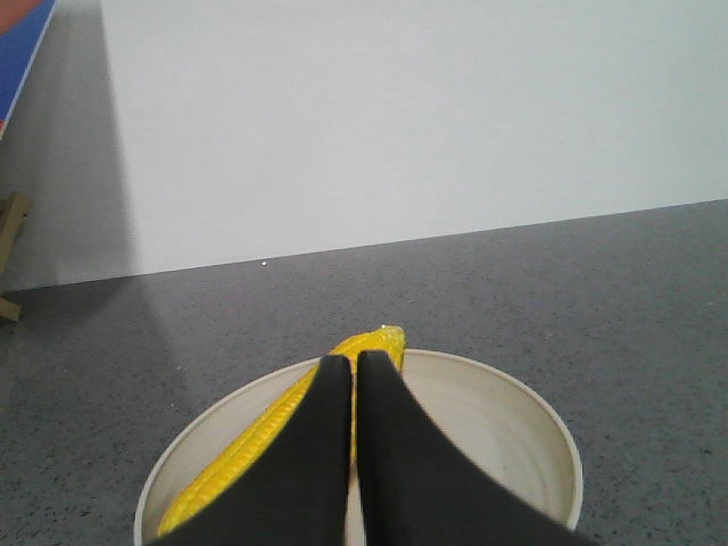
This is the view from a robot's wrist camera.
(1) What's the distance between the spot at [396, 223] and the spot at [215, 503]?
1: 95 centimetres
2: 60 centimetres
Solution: 2
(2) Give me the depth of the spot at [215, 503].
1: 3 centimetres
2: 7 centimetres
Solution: 2
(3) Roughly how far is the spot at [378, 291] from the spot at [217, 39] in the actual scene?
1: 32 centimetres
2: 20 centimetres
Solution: 1
